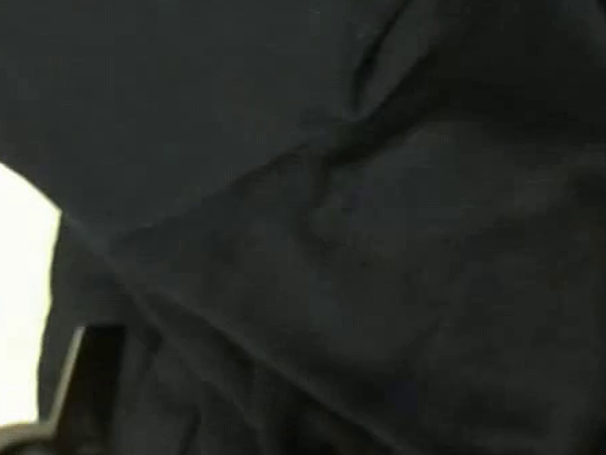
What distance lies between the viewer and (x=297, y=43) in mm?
257

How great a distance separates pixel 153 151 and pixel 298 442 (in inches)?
3.38

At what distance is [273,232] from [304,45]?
4.9cm

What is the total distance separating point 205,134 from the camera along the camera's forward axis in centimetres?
26.2

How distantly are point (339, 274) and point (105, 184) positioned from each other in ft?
0.23

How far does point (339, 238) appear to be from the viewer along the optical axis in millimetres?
247

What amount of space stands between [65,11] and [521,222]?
13.1 cm

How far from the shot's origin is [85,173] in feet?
0.88

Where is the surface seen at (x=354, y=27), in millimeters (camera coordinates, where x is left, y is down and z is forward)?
(-13, -51, 256)

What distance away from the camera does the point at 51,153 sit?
270mm

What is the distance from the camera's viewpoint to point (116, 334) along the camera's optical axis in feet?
0.48

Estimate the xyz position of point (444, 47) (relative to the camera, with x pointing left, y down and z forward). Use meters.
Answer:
(-0.035, -0.045, 0.254)

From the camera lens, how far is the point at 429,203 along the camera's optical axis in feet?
0.79

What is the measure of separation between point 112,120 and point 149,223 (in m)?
0.03

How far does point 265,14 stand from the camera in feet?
0.84

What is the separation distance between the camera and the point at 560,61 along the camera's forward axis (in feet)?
0.78

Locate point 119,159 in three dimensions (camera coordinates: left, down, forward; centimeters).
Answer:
(5.0, -1.8, 26.6)
